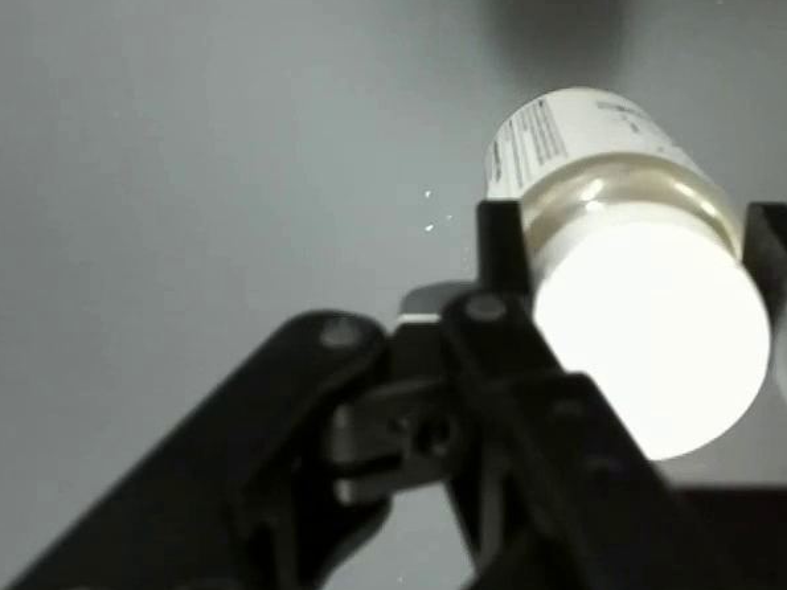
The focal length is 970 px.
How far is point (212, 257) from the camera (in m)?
0.364
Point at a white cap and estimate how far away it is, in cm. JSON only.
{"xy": [651, 308], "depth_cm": 15.7}
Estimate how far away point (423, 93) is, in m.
0.346
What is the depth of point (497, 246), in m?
0.147
